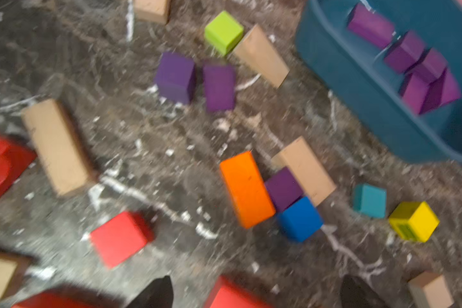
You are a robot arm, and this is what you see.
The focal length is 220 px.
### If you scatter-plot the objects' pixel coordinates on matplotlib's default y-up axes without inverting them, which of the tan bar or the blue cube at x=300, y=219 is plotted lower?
the tan bar

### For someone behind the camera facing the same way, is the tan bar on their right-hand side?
yes

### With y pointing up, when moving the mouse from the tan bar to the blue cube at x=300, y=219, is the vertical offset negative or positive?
negative

